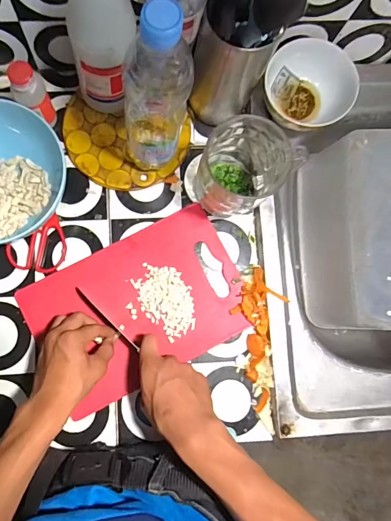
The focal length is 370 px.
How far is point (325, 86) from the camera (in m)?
0.451
